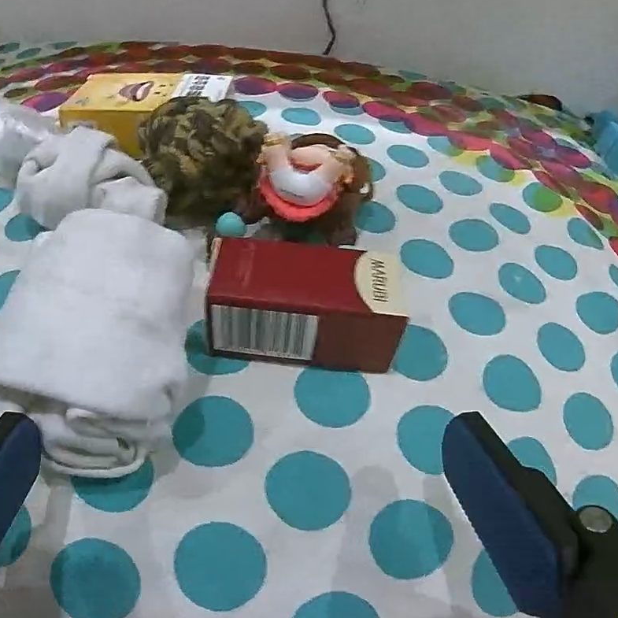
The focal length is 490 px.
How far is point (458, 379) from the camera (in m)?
0.154
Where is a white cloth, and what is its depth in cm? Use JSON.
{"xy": [86, 338], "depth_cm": 11.0}
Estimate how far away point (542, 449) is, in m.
0.132
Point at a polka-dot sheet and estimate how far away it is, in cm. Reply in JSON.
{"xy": [288, 590], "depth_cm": 10.7}
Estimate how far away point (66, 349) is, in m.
0.109
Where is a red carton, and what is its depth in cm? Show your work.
Position in the image: (279, 301)
Opposite edges: (207, 294), (406, 315)
Apparent span = √((406 - 207)² + (315 - 294)²) = 200 px
True span ≈ 6.0 cm
Depth = focal length · true span / apparent span = 490 · 6.0 / 200 = 14.7 cm
